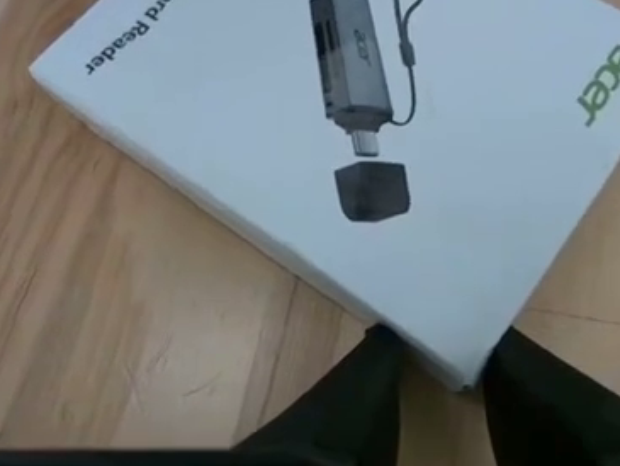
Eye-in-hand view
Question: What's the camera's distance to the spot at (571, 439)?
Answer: I'd estimate 6.1 centimetres.

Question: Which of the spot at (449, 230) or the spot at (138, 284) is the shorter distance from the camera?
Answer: The spot at (449, 230) is closer.

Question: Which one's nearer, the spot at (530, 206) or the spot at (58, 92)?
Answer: It's the spot at (530, 206).

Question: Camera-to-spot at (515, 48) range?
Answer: Depth: 11.2 centimetres.

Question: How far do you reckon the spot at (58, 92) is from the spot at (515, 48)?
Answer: They're about 9.7 centimetres apart.

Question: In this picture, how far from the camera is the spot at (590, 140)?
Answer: The depth is 10.3 centimetres.

